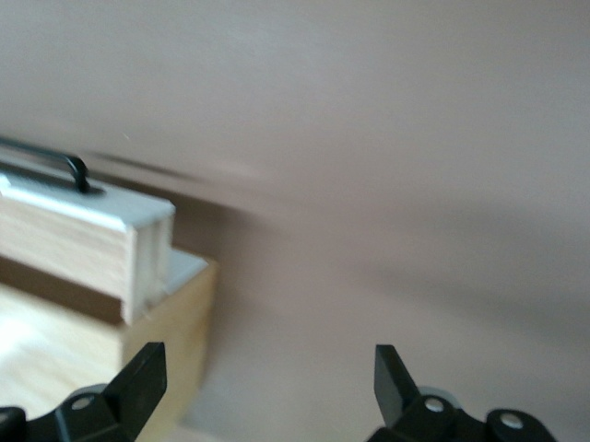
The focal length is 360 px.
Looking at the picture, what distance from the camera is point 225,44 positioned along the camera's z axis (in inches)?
17.00

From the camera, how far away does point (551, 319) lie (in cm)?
42.7

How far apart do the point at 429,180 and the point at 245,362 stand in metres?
0.384

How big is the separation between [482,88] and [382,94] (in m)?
0.105

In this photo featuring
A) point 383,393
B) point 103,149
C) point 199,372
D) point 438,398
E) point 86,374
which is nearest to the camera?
point 438,398

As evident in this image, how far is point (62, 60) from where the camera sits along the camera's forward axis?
19.35 inches

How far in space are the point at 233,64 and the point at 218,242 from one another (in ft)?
0.779

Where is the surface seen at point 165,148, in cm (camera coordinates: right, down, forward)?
(-18.2, -10.2, 49.0)

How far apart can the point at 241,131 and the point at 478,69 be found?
27.9 cm

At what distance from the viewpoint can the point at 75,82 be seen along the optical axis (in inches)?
19.53

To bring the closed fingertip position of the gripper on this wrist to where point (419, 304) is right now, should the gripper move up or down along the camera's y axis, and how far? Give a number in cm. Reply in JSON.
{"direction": "down", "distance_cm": 4.7}

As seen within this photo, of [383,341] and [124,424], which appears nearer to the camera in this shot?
[124,424]

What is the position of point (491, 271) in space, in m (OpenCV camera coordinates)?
(0.235, 0.059, 0.429)

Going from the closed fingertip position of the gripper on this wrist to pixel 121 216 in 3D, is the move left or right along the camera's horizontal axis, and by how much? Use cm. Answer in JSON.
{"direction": "left", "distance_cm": 15.2}

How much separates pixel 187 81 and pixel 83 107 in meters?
0.171

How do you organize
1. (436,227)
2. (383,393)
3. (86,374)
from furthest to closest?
(436,227), (86,374), (383,393)

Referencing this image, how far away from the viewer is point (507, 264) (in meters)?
0.422

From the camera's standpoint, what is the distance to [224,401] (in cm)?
59.1

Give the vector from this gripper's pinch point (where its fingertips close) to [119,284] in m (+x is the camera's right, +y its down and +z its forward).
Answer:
(-0.172, 0.004, 0.202)

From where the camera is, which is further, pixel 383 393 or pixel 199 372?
pixel 199 372

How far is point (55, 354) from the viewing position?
368 mm

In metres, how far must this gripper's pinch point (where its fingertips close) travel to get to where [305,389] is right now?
0.427

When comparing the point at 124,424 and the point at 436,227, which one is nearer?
the point at 124,424

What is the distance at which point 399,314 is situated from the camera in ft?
1.551

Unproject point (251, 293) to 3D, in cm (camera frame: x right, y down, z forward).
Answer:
(-6.7, 10.3, 52.1)

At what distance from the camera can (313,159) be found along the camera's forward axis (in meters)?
0.444

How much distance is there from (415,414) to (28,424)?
112mm
